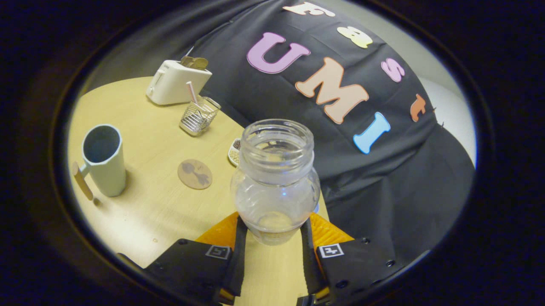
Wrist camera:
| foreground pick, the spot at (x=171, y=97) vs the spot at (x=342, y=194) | the spot at (x=171, y=97) |
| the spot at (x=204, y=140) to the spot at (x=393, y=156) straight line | 41.2 inches |
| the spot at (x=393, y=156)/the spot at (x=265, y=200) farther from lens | the spot at (x=393, y=156) |
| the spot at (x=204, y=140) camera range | 14.8 inches |
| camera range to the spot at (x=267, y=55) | 22.5 inches |
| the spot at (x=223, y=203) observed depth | 10.6 inches |
